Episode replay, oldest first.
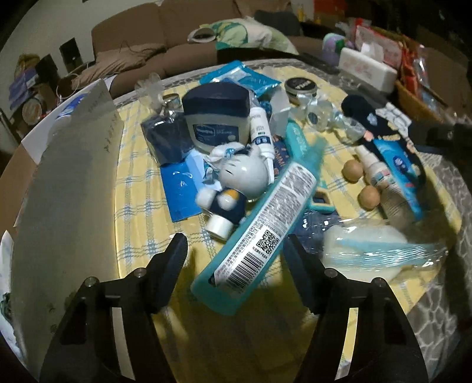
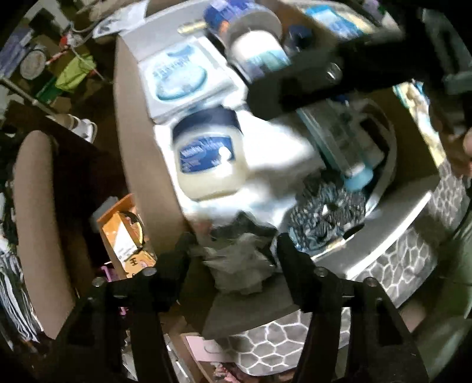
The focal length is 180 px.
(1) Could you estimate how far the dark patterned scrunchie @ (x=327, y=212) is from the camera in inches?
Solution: 5.2
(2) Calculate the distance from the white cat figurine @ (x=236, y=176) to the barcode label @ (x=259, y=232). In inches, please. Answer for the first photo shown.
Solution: 1.9
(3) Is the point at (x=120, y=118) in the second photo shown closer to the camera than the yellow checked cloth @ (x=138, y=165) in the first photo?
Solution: yes
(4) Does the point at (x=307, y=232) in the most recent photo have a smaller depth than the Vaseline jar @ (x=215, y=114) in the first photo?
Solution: yes
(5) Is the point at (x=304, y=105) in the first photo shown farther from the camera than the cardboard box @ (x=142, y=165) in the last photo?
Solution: yes
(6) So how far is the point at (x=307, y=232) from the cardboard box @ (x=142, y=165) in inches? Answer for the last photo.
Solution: 5.7
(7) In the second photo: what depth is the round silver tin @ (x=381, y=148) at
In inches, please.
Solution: 5.6
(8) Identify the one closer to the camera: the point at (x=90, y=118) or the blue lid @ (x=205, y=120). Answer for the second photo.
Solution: blue lid @ (x=205, y=120)
